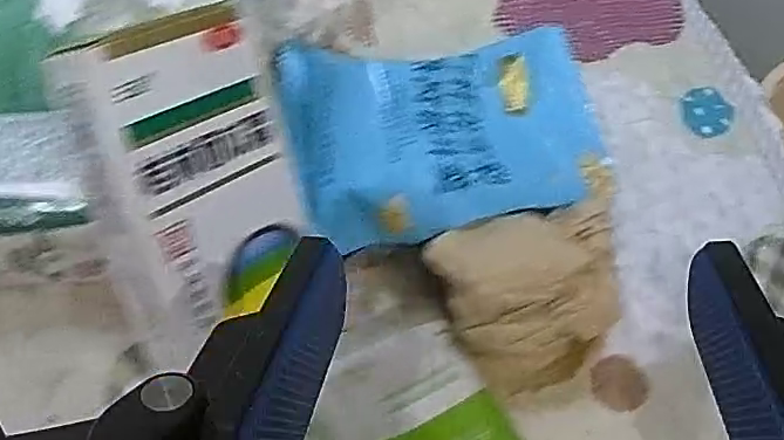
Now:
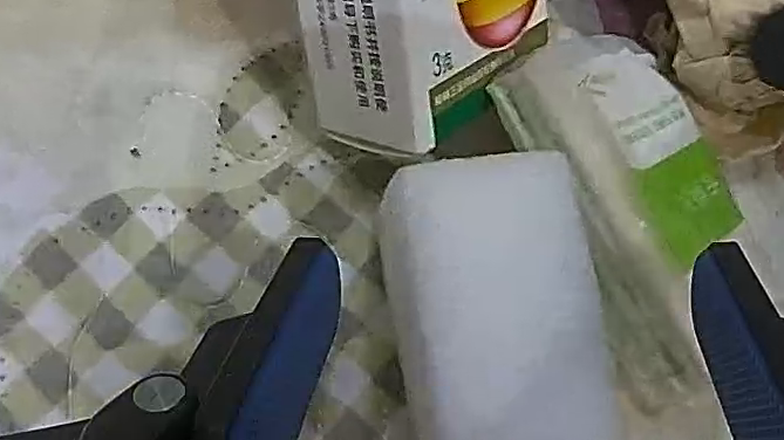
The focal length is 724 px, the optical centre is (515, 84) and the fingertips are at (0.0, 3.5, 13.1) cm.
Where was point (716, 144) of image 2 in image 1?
[505, 388]
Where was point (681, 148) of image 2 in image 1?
[444, 410]
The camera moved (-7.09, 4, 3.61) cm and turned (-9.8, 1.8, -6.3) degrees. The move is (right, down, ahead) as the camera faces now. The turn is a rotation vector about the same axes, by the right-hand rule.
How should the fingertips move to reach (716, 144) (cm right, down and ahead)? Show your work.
Match in image 1: (505, 388)
Lens distortion: large, but it mostly cancels out here
Without the rotation = (505, 388) rotated by (9.8, -1.8, 6.3) degrees = (458, 247)
Shift in x = 458 − 716 = -258 px
Pixels from centre = 458 − 515 = -57 px
Depth = (focal length × move right − pixels from centre × move ahead) ÷ shift = (724 × (-7.09) − (-57) × 3.61) ÷ (-258) = (-5133.16 − (-205.77)) ÷ (-258) = -4927.39 ÷ (-258) = 19.1 cm
Right of the camera ≈ 5.5 cm
Down from the camera ≈ 1.6 cm
From the fingertips = (right, down, depth) − fingertips = (5.5, 1.6, 19.1) − (0.0, 3.5, 13.1) = (5.5, -1.9, 6.0) cm
If I closed now, would that point be between the fingertips? no
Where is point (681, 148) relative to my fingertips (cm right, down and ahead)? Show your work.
Match in image 1: (444, 410)
Lens distortion: large, but it mostly cancels out here
Without the rotation = (444, 410) rotated by (9.8, -1.8, 6.3) degrees = (399, 261)
Shift in x = 399 − 681 = -282 px
Pixels from centre = 399 − 515 = -116 px
Depth = (focal length × move right − pixels from centre × move ahead) ÷ shift = (724 × (-7.09) − (-116) × 3.61) ÷ (-282) = (-5133.16 − (-418.76)) ÷ (-282) = -4714.4 ÷ (-282) = 16.7 cm
Right of the camera = (x − centre x) × depth ÷ focal length = (681 − 515) × 16.7 ÷ 724 = 3.8 cm
Down from the camera = (y − centre y) × depth ÷ focal length = (148 − 84) × 16.7 ÷ 724 = 1.5 cm
From the fingertips = (right, down, depth) − fingertips = (3.8, 1.5, 16.7) − (0.0, 3.5, 13.1) = (3.8, -2.0, 3.6) cm
If I closed now, would that point be between the fingertips? no
